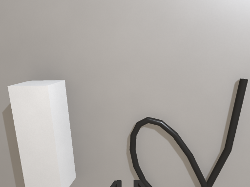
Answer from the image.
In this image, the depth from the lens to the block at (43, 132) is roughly fourteen centimetres.
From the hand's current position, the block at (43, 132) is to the left.
